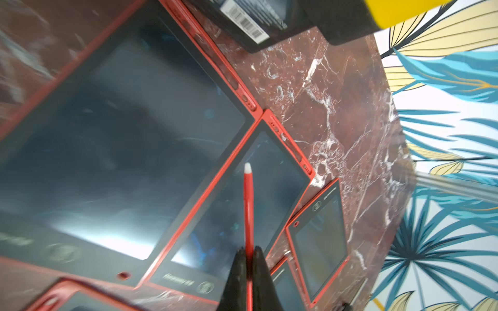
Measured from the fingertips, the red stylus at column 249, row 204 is 3.3 cm away.
